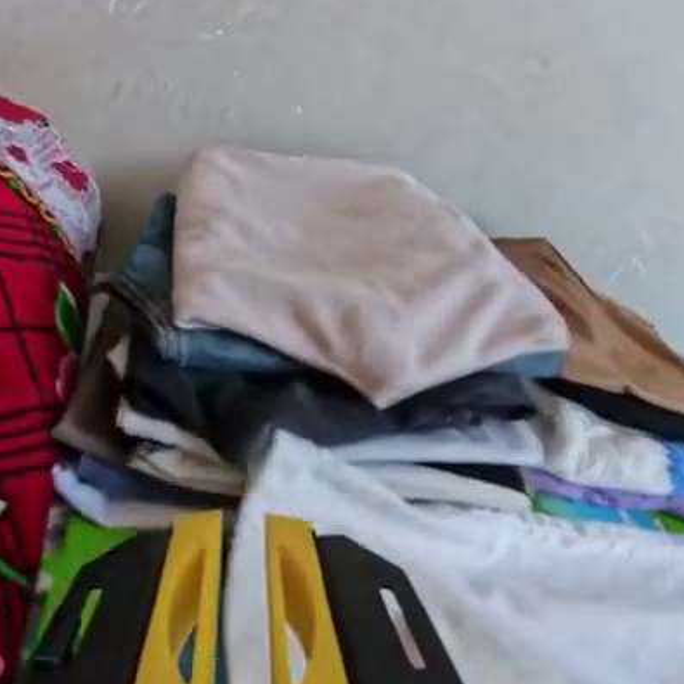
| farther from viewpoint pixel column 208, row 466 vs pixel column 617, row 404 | Pixel column 617, row 404 |
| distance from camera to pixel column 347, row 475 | 41.7 cm |
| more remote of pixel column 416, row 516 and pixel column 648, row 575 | Pixel column 648, row 575 |
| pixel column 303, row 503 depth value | 38.7 cm |
